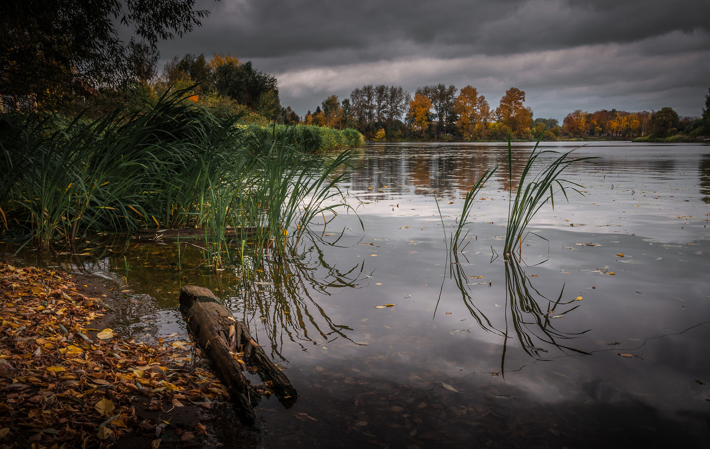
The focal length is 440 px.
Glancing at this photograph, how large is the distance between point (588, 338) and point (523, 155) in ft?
73.4

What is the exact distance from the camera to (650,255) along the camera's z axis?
4.26m

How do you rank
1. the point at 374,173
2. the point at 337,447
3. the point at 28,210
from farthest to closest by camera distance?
the point at 374,173 > the point at 28,210 > the point at 337,447

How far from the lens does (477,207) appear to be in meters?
7.25

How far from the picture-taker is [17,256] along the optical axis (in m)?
3.97

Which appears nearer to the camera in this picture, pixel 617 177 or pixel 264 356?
pixel 264 356

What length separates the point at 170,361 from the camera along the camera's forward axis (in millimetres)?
2145

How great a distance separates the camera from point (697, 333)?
258 cm

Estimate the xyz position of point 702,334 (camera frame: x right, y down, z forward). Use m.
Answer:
(2.04, 0.64, 2.58)

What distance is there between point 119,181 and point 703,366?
5.07m

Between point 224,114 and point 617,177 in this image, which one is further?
point 617,177

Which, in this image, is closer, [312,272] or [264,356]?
[264,356]

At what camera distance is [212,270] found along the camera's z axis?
3.86 meters

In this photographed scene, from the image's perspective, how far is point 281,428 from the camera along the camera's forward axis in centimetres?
171

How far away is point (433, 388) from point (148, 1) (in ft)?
33.7

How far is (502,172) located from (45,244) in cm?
1379

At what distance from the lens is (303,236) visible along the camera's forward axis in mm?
5262

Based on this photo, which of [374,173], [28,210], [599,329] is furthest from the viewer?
[374,173]

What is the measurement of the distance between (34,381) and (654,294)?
376 cm

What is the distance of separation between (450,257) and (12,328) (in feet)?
11.0

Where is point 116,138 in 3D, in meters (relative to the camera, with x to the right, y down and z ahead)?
(-2.48, -0.90, 4.58)

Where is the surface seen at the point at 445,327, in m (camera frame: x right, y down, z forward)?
(0.56, 0.64, 2.72)

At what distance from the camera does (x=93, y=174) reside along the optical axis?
14.6 feet
